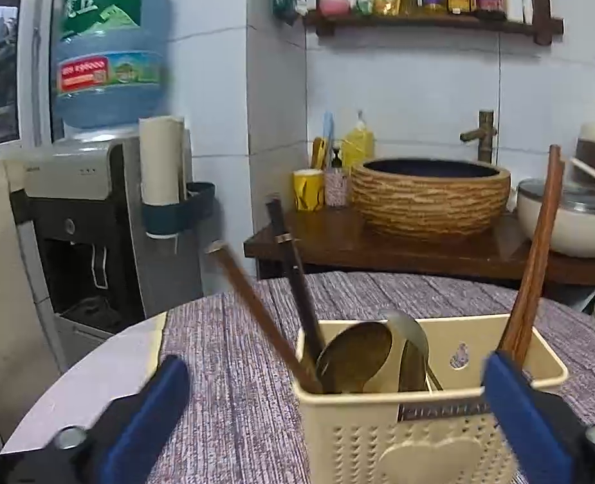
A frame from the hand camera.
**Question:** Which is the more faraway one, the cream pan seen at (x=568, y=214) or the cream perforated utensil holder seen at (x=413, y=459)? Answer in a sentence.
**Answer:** Between the cream pan seen at (x=568, y=214) and the cream perforated utensil holder seen at (x=413, y=459), the object deeper in the scene is the cream pan.

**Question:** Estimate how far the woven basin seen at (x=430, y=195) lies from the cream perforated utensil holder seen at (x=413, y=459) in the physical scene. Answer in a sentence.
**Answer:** A straight line from the cream perforated utensil holder seen at (x=413, y=459) to the woven basin seen at (x=430, y=195) would be 62.4 cm long.

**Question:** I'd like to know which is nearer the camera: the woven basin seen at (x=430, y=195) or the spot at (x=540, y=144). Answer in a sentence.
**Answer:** Of the woven basin seen at (x=430, y=195) and the spot at (x=540, y=144), the one in front from the camera's view is the woven basin seen at (x=430, y=195).

